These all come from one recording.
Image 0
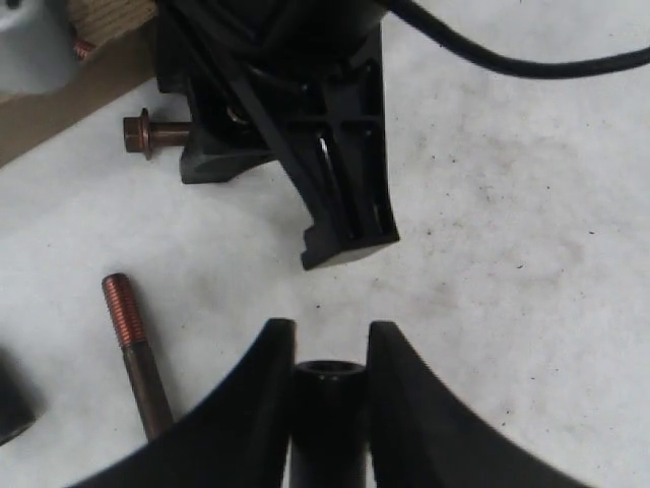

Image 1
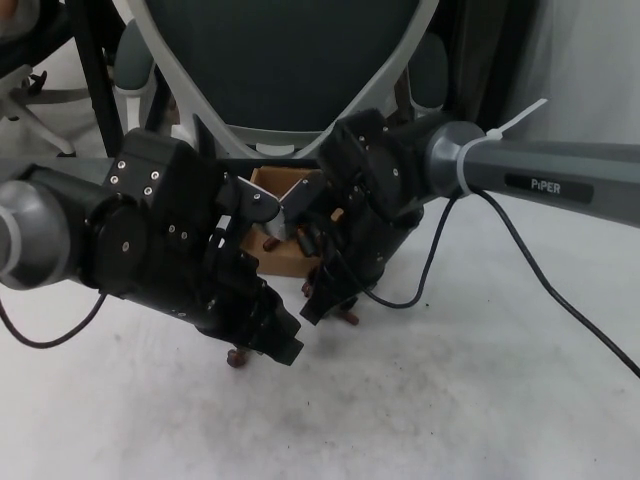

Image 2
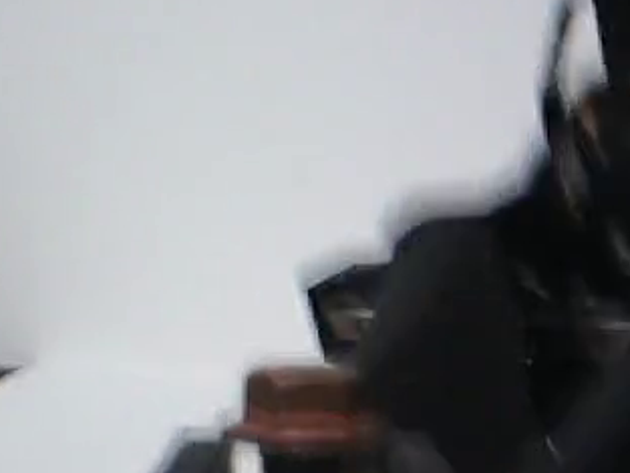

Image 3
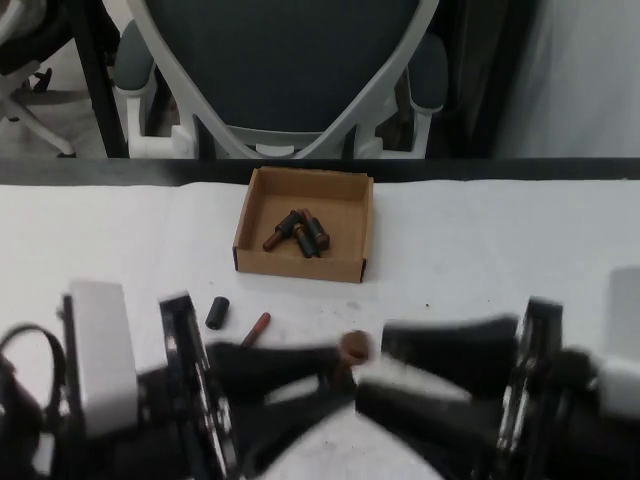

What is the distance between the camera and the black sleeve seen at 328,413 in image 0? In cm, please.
10.4 centimetres

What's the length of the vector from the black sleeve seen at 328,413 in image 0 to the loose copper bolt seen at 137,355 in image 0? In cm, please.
9.8 centimetres

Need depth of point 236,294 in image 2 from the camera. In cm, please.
79.1 centimetres

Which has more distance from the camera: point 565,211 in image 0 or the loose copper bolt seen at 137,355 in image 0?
Point 565,211 in image 0

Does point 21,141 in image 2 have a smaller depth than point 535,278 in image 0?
No

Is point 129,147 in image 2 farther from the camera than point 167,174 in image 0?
Yes

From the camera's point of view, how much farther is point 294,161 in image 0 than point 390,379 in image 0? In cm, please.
3.4 centimetres

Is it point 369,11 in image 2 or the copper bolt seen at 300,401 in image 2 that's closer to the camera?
The copper bolt seen at 300,401 in image 2

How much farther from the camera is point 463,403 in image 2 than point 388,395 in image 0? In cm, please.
9.4 centimetres

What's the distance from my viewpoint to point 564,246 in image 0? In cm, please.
23.3 centimetres

